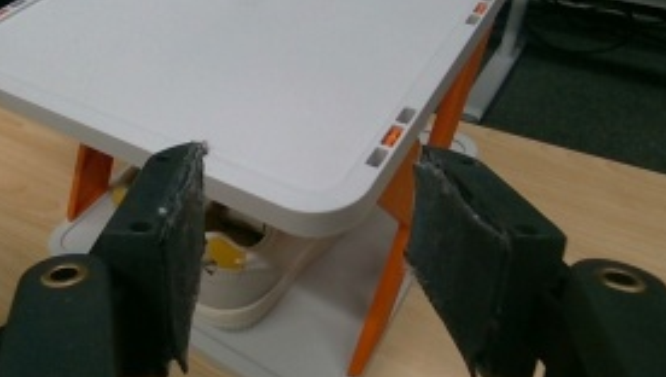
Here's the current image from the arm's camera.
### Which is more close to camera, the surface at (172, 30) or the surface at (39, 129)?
surface at (172, 30)

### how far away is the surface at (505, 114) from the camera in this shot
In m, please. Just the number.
1.462

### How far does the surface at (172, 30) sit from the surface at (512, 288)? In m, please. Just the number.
0.231

